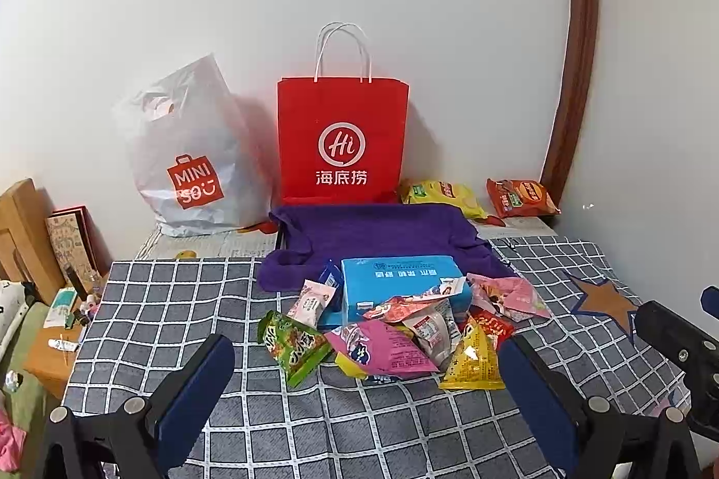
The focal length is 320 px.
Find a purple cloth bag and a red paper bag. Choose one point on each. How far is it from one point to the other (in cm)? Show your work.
Purple cloth bag: at (377, 231), depth ≈ 58.7 cm
Red paper bag: at (341, 141), depth ≈ 55.0 cm
Difference across the image ≈ 17.4 cm
Depth difference = 58.7 - 55.0 = 3.7 cm
Straight-line distance = sqrt(difference across the image^2 + depth difference^2) = sqrt(17.4^2 + 3.7^2) = 17.8 cm
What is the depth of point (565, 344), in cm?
35.7
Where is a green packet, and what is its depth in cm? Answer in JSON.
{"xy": [292, 344], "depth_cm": 31.3}
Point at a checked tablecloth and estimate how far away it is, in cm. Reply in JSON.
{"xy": [320, 446], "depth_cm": 24.6}
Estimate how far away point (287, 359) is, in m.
0.309
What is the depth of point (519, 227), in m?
0.664
